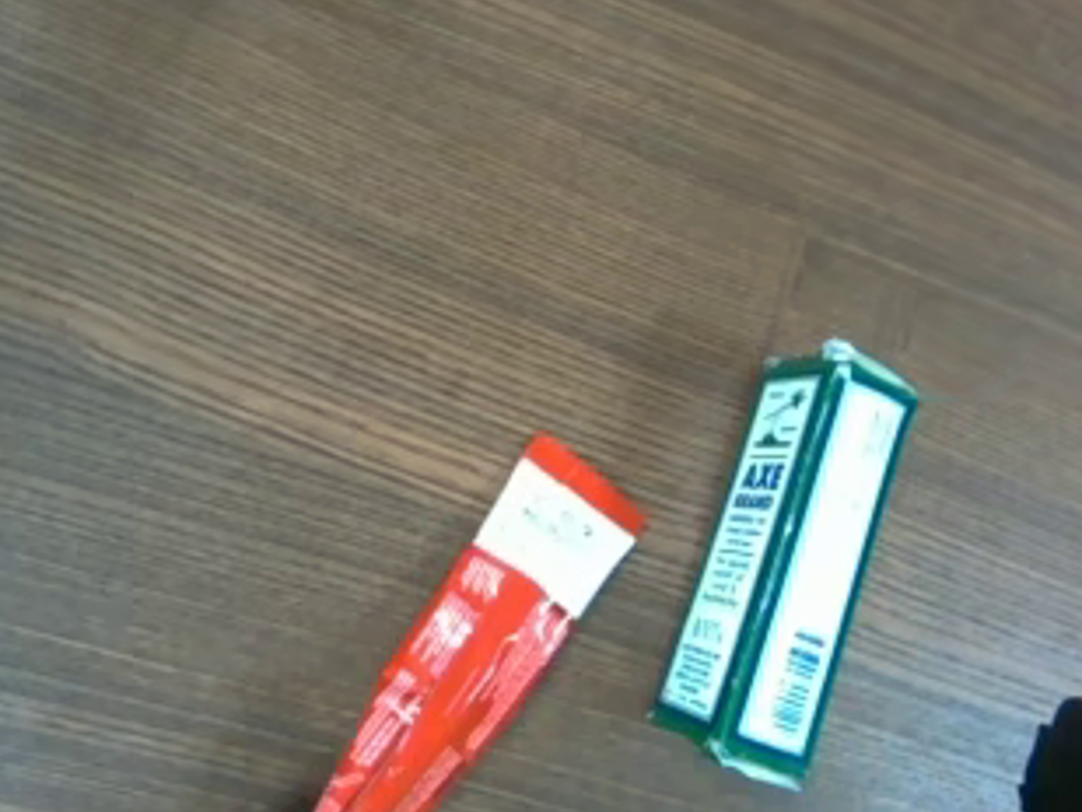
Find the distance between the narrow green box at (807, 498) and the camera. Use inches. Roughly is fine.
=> 10
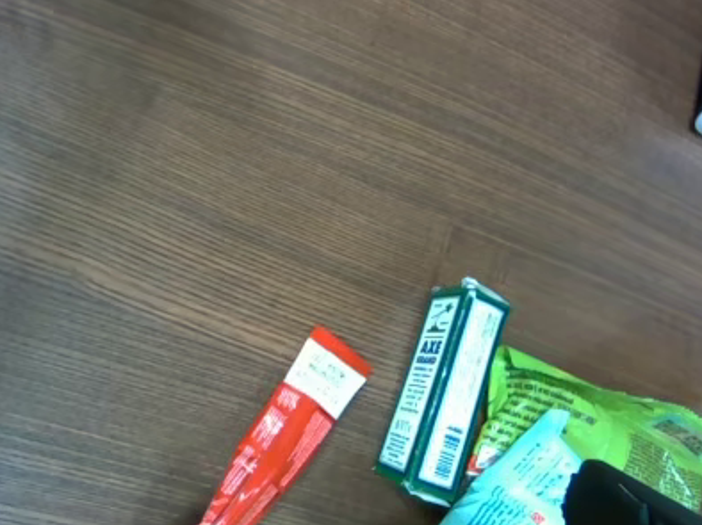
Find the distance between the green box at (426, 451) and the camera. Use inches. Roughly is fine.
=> 10
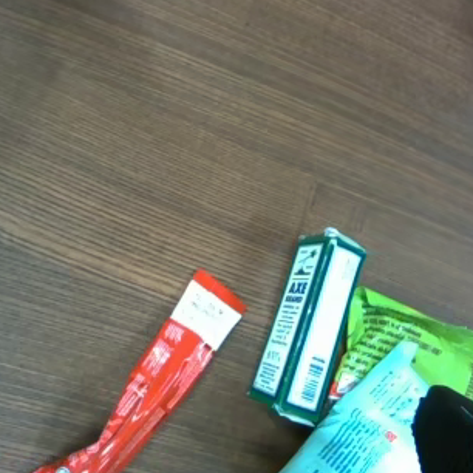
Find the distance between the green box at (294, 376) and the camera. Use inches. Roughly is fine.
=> 10
